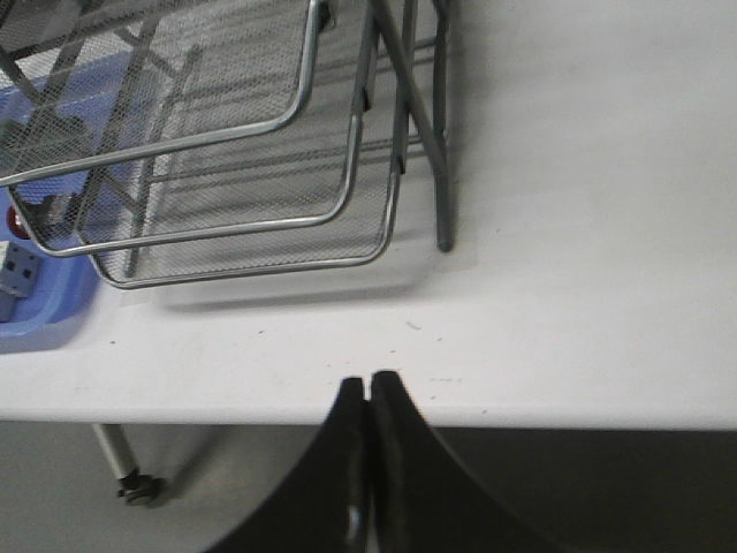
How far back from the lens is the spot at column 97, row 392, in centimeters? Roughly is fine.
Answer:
around 45 cm
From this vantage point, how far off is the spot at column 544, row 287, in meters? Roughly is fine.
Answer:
around 0.35 m
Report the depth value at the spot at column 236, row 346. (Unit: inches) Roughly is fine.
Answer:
around 17 in
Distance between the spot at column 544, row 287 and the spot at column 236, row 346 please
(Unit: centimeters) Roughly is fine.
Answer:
around 22 cm
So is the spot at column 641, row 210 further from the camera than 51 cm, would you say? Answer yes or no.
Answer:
no
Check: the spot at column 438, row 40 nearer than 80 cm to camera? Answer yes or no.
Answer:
yes
